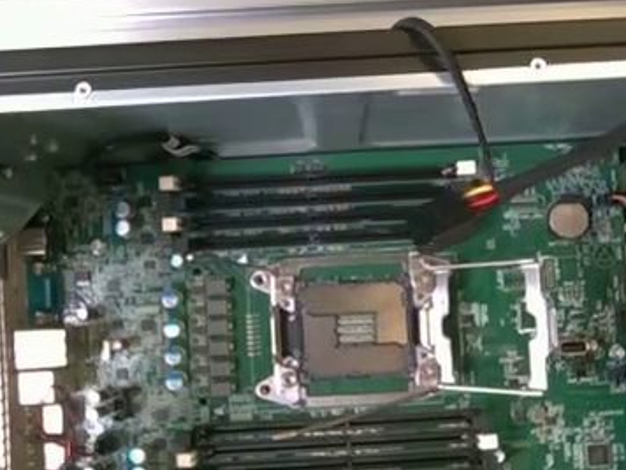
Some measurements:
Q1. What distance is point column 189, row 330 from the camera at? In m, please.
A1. Approximately 0.357 m.

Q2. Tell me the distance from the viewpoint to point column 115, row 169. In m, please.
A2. Approximately 0.363 m.

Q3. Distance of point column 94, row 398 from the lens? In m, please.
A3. Approximately 0.348 m.

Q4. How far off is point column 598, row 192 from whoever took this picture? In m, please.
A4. Approximately 0.356 m.

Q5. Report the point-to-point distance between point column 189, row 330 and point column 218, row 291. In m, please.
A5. Approximately 0.026 m.

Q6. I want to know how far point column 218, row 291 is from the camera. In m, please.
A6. Approximately 0.353 m.

